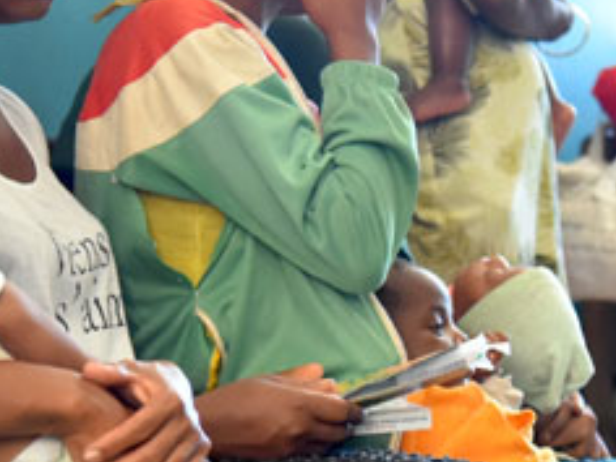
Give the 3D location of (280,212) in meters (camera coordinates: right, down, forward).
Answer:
(-0.04, -0.02, 3.10)

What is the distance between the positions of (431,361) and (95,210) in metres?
0.59

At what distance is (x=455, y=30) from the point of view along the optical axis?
4466mm

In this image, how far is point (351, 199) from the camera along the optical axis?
306 centimetres

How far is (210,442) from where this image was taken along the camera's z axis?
2816 mm

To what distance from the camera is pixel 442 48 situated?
445 centimetres

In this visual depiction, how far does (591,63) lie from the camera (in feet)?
21.8

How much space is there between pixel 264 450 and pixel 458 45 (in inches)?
67.6

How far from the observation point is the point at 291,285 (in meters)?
3.17

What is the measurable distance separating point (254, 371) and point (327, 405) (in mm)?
260

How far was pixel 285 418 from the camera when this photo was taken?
2.89 m

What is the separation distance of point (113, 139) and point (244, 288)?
27 centimetres

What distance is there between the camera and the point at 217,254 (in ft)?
10.5

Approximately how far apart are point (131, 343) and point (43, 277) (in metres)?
0.39

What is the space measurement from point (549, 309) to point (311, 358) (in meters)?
0.63

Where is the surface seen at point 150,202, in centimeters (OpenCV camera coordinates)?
(-22, -4, 321)

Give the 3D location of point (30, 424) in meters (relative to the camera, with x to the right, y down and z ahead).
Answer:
(-0.29, 0.20, 2.46)

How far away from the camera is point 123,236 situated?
3.21 m
